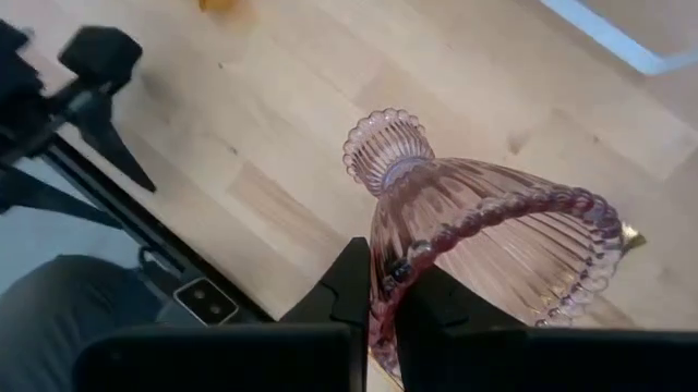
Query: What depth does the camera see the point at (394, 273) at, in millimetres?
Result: 79 millimetres, roughly.
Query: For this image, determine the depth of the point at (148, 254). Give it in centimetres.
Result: The camera is 31.8 centimetres from the point at (148, 254).
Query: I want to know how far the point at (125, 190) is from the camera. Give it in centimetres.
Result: I'd say 32.7 centimetres.
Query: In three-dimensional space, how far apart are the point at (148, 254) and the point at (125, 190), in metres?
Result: About 0.065 metres.
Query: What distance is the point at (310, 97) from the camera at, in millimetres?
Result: Roughly 300 millimetres.
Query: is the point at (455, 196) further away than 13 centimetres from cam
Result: No
